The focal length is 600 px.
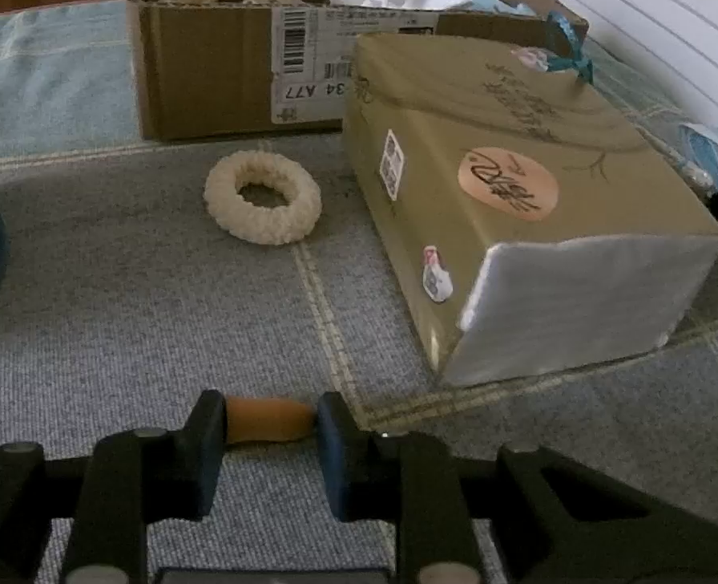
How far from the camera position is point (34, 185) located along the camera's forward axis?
0.729 ft

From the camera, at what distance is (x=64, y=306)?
18.3 cm

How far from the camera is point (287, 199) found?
0.231m

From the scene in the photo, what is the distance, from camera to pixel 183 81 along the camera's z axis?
0.747 ft

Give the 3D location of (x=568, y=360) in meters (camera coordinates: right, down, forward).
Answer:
(0.069, 0.023, 0.186)

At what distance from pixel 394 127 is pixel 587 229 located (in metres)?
0.076

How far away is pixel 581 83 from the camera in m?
0.218

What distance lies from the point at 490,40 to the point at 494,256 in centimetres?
13.5

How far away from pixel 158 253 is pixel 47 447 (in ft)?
0.273

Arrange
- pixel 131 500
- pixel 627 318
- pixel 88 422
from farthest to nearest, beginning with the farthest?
1. pixel 627 318
2. pixel 88 422
3. pixel 131 500

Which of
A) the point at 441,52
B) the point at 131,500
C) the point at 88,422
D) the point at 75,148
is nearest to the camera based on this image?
the point at 131,500

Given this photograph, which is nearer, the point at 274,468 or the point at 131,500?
the point at 131,500

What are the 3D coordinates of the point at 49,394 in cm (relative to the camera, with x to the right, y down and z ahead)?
(-9.2, 3.2, 16.0)

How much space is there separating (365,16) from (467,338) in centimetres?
14.5

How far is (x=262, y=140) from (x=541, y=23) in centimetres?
14.4

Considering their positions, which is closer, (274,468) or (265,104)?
(274,468)

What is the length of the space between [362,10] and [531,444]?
0.581ft

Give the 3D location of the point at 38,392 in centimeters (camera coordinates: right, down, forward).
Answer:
(-9.5, 3.2, 15.9)

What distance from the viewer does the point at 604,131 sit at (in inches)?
7.47

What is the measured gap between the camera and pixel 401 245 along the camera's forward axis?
0.645 ft

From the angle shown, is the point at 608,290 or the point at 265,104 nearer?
the point at 608,290

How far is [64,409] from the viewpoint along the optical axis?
0.157 meters

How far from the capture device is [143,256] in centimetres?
20.3
